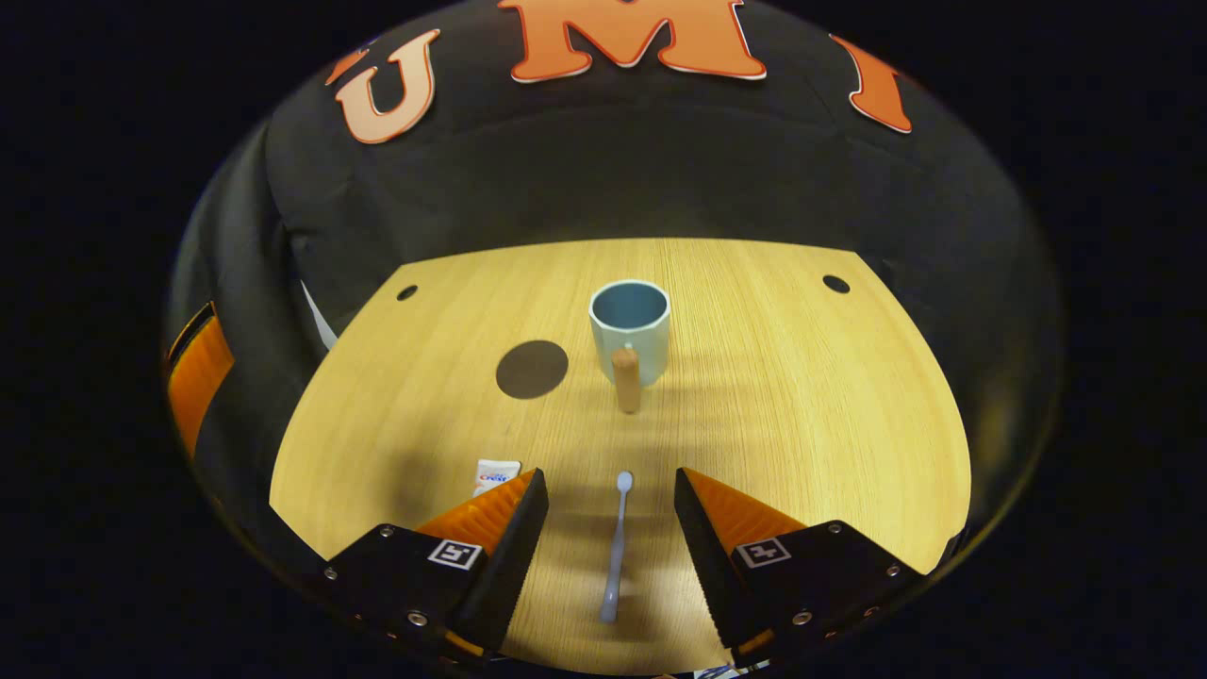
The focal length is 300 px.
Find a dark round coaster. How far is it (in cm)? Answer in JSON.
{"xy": [532, 370], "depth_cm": 34.9}
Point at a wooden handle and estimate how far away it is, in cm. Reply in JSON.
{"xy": [627, 380], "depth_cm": 24.9}
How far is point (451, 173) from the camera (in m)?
0.449
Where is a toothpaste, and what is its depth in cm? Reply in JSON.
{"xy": [496, 474], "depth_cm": 24.7}
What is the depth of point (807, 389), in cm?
27.6
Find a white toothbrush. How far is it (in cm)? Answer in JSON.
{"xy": [615, 547], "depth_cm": 19.6}
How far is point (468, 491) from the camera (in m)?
0.242
